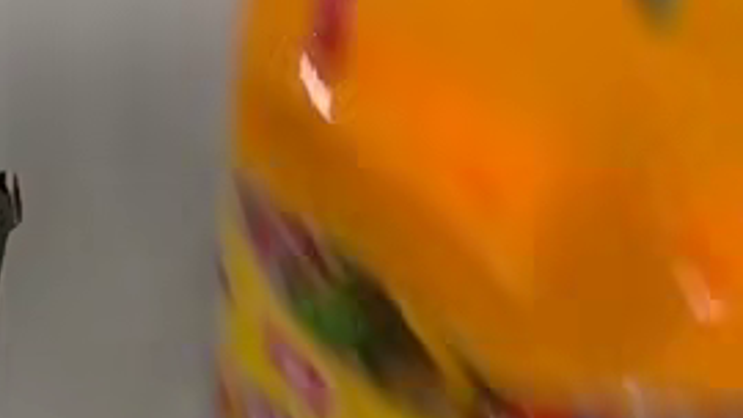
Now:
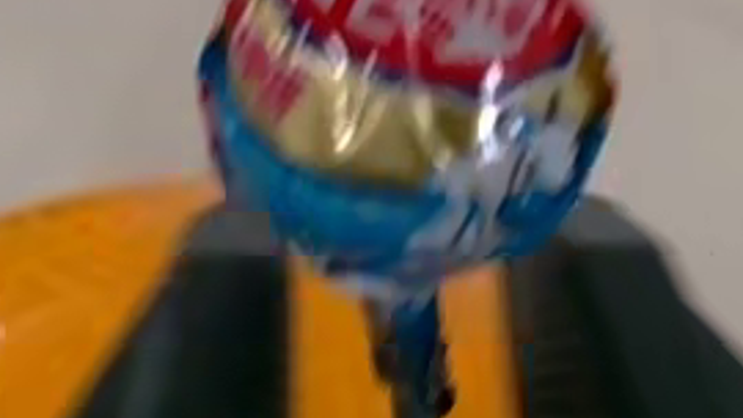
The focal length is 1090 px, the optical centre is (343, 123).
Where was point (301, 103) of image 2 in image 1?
moved
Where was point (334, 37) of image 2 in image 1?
moved
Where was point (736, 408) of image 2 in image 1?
on the gripper
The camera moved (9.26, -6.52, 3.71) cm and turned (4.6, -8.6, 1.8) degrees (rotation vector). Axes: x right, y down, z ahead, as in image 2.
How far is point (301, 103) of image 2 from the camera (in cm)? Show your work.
In image 1: it moved, so can't triangulate
Depth by eye ≈ 7.4 cm
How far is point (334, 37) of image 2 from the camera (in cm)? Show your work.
In image 1: it moved, so can't triangulate
Depth by eye ≈ 7.3 cm
